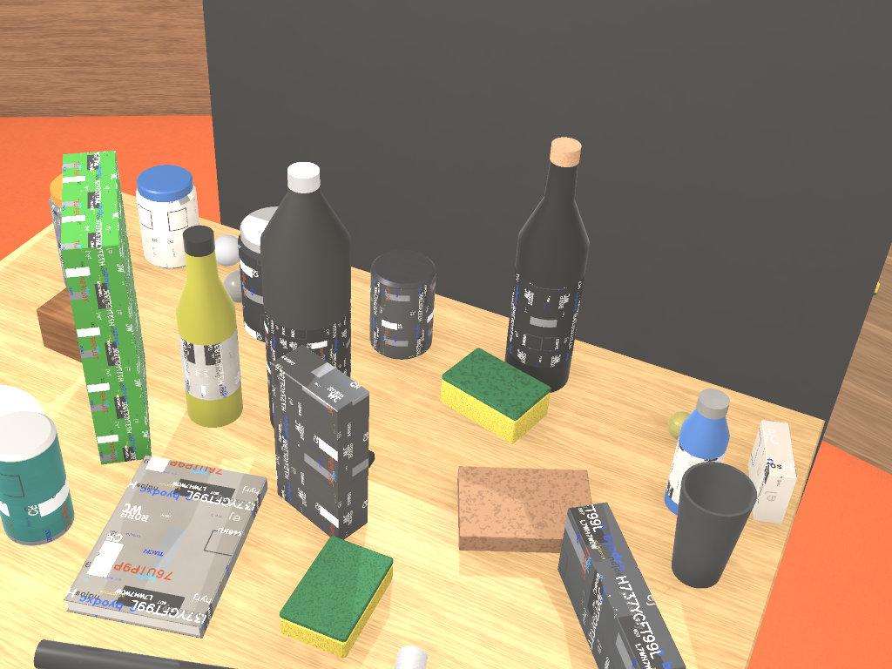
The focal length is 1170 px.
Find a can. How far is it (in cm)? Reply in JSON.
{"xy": [32, 480], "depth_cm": 106.6}
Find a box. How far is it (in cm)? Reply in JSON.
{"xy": [104, 304], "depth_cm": 108.6}
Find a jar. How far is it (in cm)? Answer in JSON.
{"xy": [165, 213], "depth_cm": 142.1}
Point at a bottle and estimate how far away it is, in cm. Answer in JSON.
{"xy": [699, 441], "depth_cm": 113.0}
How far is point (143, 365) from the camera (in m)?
1.269
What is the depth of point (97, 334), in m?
1.104
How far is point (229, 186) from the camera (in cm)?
191.1
